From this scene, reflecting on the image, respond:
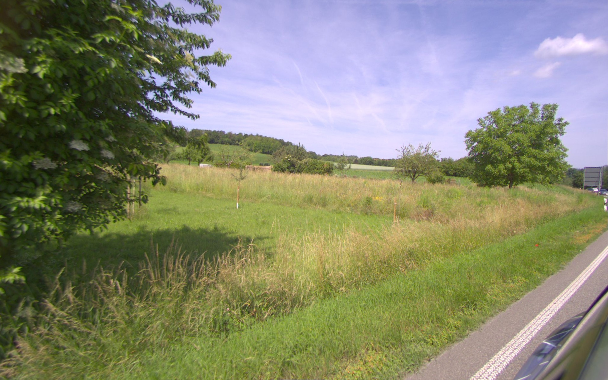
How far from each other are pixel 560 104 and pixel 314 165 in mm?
30854

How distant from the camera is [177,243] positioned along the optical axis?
963cm

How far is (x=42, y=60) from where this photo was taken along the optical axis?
8.06 feet

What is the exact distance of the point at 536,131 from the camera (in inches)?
1226

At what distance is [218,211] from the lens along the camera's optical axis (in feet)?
52.0

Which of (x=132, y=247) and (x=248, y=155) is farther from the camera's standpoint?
(x=248, y=155)

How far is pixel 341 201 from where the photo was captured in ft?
58.2

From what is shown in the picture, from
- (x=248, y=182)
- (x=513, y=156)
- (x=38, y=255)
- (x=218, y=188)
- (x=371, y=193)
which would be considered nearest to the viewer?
(x=38, y=255)

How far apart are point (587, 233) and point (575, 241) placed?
2571 millimetres

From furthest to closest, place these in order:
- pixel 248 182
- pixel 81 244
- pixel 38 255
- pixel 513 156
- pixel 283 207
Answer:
pixel 513 156, pixel 248 182, pixel 283 207, pixel 81 244, pixel 38 255

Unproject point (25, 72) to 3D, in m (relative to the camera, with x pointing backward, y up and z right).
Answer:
(-2.50, 0.87, -2.18)

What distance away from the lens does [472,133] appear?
3408cm

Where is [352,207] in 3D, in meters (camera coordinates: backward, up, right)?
(-16.95, -1.12, 2.86)

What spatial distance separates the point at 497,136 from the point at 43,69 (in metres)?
37.8

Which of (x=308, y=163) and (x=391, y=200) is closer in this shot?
(x=391, y=200)

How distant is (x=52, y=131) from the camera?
299 centimetres

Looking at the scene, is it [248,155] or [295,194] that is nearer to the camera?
[295,194]

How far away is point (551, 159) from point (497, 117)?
686 cm

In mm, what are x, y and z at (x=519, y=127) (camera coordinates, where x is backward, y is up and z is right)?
(-32581, 5895, 22709)

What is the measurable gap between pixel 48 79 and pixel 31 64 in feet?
0.49

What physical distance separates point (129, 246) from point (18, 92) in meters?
7.50

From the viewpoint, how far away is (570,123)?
31.7 metres

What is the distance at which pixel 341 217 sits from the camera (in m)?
15.0
